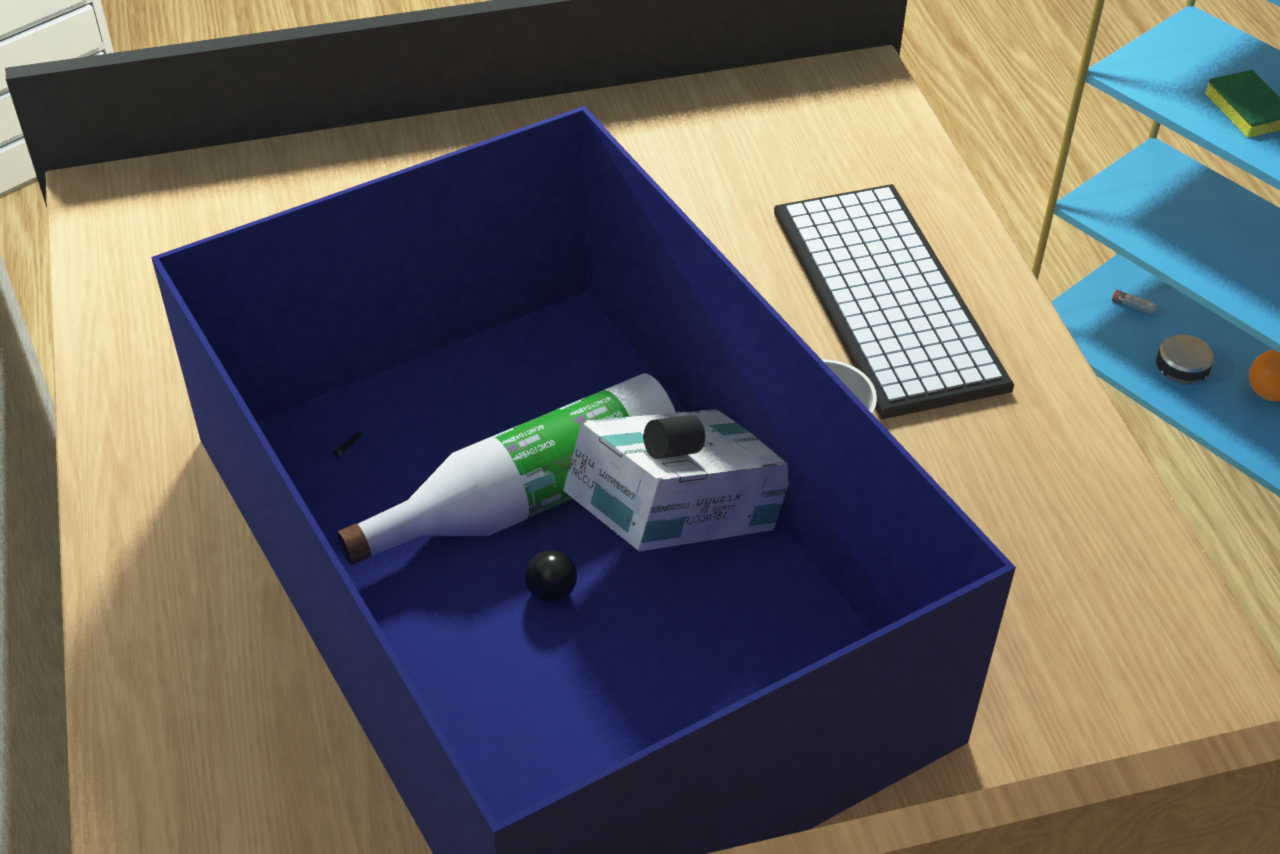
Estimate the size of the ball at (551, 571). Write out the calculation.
True size ≈ 4.1 cm
Edges: (551, 550), (551, 601)
Size in the image = 601 − 550 = 51 px
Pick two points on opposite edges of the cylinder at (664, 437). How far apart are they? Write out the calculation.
True size ≈ 4.9 cm
Edges: (643, 441), (704, 432)
Size in the image = √((704 − 643)² + (441 − 432)²) = 62 px
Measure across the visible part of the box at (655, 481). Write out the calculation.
True size ≈ 18.6 cm
Edges: (563, 490), (787, 470)
Size in the image = √((787 − 563)² + (490 − 470)²) = 225 px
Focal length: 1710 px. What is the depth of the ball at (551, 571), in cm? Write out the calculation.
Depth = focal length × true size / size in the image = 1710 × 4.1 / 51 = 137.5 cm
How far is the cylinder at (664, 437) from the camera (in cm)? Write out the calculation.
Depth = focal length × true size / size in the image = 1710 × 4.9 / 62 = 135.1 cm
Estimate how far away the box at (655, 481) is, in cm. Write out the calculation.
Depth = focal length × true size / size in the image = 1710 × 18.6 / 225 = 141.4 cm
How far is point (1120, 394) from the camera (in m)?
2.724
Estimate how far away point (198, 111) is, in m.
1.792
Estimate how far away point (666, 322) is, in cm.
152.8
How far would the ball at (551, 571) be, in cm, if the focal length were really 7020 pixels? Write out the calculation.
Depth = focal length × true size / size in the image = 7020 × 4.1 / 51 = 564.4 cm
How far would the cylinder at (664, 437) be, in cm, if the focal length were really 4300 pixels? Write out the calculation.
Depth = focal length × true size / size in the image = 4300 × 4.9 / 62 = 339.8 cm
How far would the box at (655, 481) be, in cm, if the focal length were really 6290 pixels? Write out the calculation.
Depth = focal length × true size / size in the image = 6290 × 18.6 / 225 = 520.0 cm
